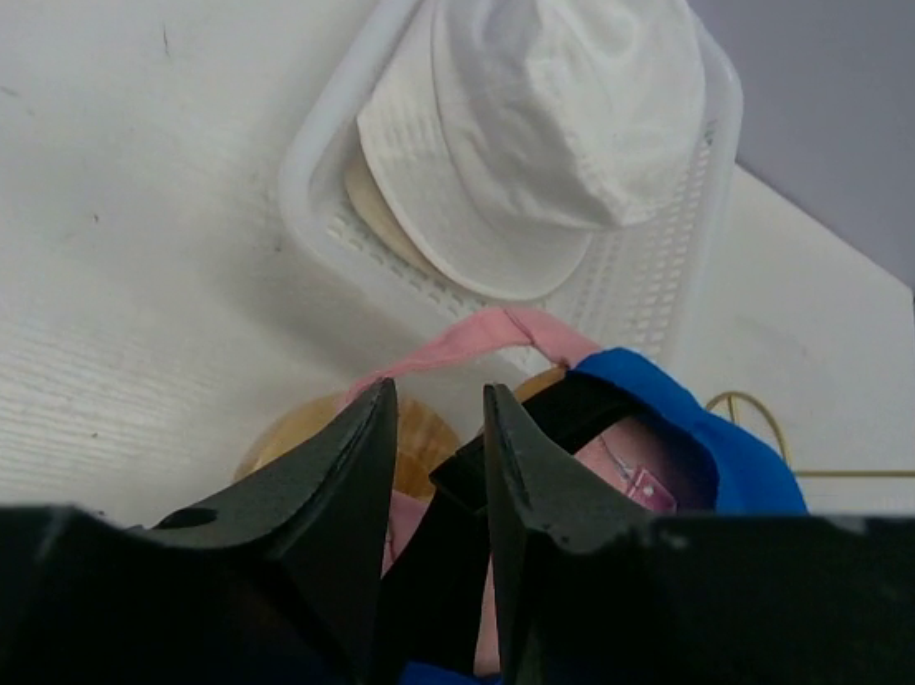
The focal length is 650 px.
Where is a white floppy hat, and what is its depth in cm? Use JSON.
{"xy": [531, 116], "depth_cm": 33.6}
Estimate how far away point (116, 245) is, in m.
0.338
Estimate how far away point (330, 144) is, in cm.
30.9
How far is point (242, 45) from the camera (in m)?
0.400
